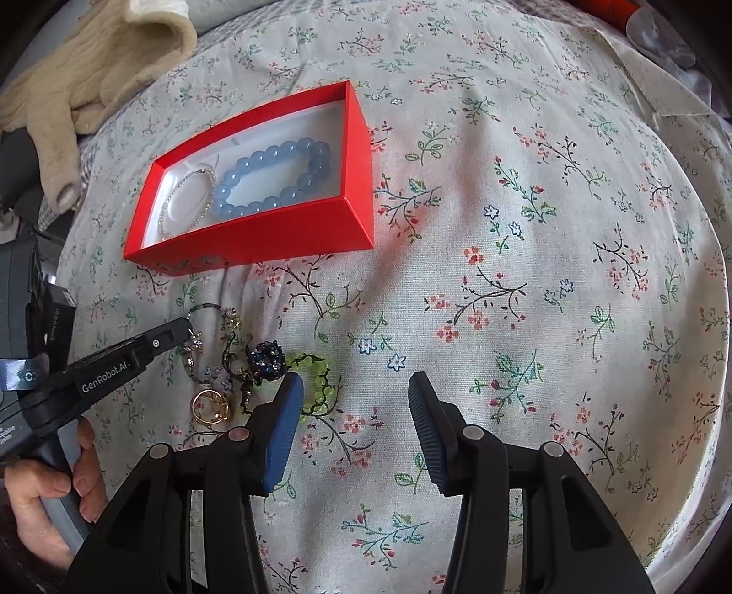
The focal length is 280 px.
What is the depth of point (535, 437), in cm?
12.1
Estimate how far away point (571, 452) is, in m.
0.112
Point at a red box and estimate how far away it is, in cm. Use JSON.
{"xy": [336, 223], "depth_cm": 13.2}
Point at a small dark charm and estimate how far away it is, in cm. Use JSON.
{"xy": [265, 359], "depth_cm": 14.5}
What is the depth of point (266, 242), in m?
0.151
